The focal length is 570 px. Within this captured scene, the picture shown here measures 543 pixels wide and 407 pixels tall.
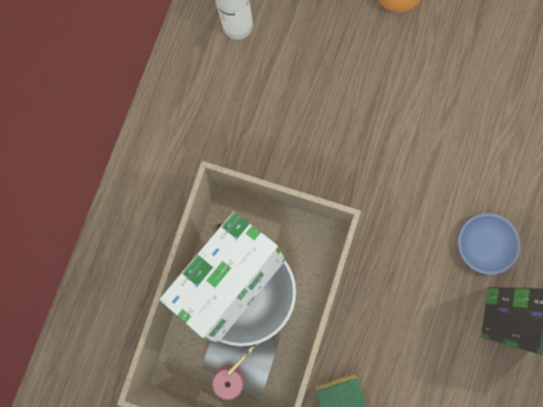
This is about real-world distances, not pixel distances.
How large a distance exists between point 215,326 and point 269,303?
0.124 meters

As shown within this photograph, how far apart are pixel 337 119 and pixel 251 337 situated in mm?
329

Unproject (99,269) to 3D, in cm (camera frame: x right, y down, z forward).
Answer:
(-24.0, 9.2, 79.8)

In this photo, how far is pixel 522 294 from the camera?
2.139ft

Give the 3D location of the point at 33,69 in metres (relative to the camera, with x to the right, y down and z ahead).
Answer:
(-0.656, -0.371, 1.571)

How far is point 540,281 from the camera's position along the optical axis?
771 mm

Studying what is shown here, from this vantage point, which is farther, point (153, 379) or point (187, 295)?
point (153, 379)

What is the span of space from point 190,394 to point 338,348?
0.208 metres

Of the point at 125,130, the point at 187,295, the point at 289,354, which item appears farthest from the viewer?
the point at 125,130

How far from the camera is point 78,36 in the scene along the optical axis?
5.181 ft

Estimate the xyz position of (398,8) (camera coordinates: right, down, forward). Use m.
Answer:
(0.177, -0.273, 0.796)

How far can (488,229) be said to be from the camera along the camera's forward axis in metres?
0.779

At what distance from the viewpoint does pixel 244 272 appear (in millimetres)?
617

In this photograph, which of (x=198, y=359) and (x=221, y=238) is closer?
(x=221, y=238)

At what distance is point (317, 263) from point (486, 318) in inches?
9.20

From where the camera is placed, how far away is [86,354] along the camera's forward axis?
0.783 meters

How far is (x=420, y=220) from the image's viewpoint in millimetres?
789

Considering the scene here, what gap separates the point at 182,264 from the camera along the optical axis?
0.740m

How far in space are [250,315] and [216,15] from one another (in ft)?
1.441

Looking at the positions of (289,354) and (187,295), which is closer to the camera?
(187,295)

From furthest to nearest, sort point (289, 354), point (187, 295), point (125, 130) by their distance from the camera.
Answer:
point (125, 130) > point (289, 354) > point (187, 295)

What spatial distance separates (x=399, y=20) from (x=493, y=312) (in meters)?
0.429

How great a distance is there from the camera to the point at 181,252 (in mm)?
711
